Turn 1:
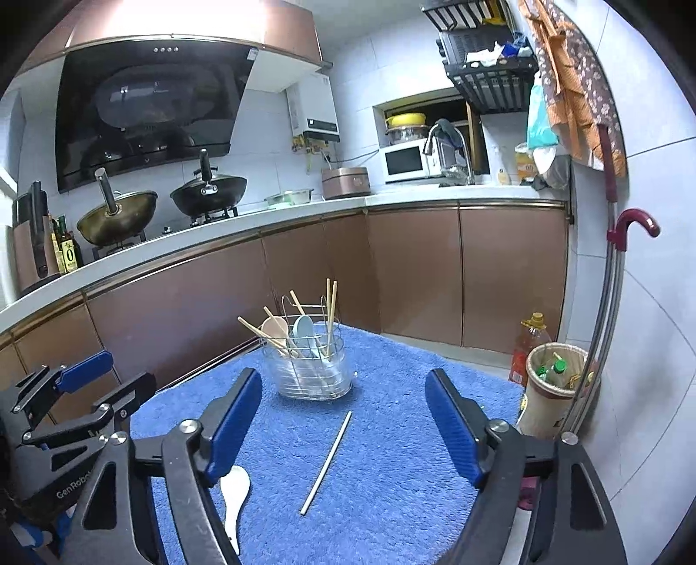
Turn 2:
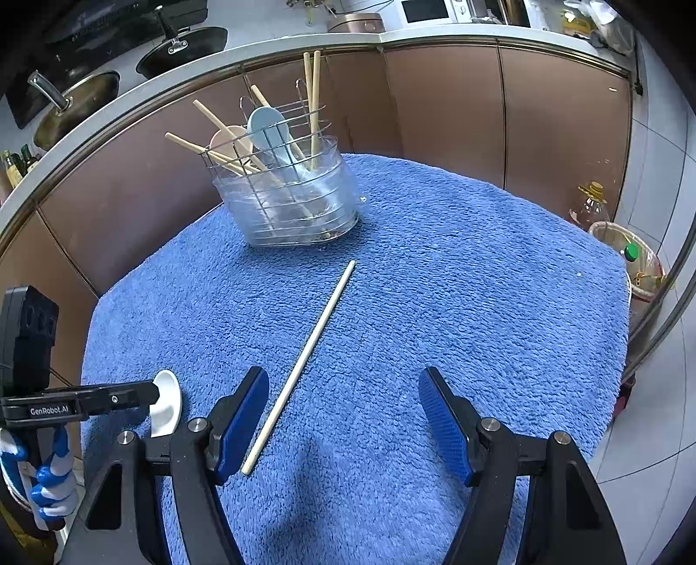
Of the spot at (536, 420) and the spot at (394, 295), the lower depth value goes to the spot at (536, 420).
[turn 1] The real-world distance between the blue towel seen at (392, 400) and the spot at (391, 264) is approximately 913 mm.
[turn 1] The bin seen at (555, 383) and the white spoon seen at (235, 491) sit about 783 mm from each other.
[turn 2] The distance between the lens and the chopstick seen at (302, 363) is 184 mm.
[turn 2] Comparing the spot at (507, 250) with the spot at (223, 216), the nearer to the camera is the spot at (507, 250).
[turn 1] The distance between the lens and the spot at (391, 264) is 1260 mm.
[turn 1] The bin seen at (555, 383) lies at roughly 546 mm from the camera.
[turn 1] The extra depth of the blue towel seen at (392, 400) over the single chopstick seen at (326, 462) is 107 mm.
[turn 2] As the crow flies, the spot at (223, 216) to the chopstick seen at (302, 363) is 353 mm.
